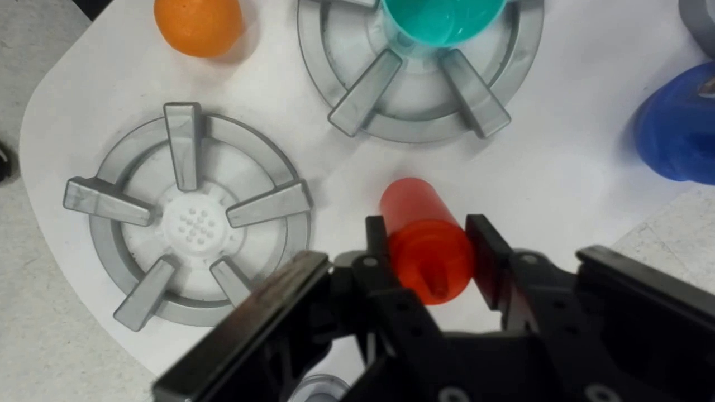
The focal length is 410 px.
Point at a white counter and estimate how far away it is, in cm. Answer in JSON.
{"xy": [558, 207], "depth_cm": 24.6}
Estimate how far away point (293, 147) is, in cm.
24.2
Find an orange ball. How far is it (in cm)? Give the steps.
Position in the image: (198, 25)
Opposite edges: (159, 29), (243, 29)
Size in pixels = 243 − 159 = 84 px
Actual size ≈ 4.0 cm
Depth = focal length × actual size / size in pixels = 410 × 4.0 / 84 = 19.5 cm
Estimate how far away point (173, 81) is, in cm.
23.7
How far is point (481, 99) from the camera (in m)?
0.211
